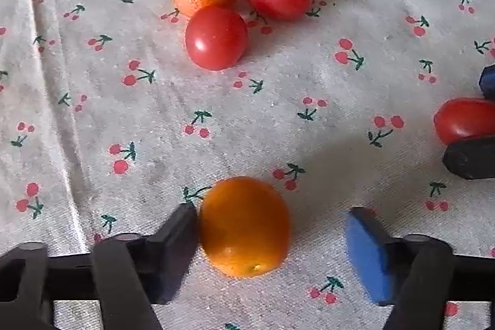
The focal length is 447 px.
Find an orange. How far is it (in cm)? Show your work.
Pixel: (243, 225)
Endpoints: (243, 177), (247, 277)
Apparent size = √((247 − 243)² + (277 − 177)²) = 100 px
Physical size ≈ 3.3 cm
Distance = focal length × physical size ÷ apparent size = 447 × 3.3 ÷ 100 = 14.8 cm
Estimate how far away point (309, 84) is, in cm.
20.1
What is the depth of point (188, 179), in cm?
17.5
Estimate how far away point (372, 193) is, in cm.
17.5
